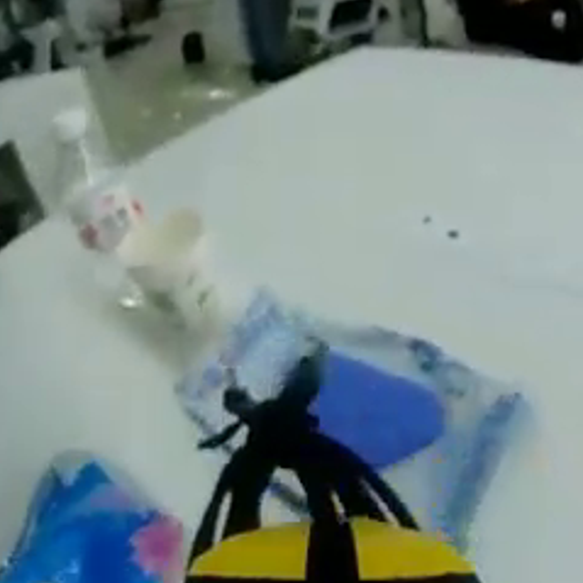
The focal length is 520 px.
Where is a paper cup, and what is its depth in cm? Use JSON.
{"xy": [164, 257], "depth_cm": 35.6}
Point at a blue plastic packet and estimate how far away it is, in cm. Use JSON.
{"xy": [89, 576], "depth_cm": 22.6}
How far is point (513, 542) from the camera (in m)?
0.225
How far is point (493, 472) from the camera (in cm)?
22.6
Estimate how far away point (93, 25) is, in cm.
440.4
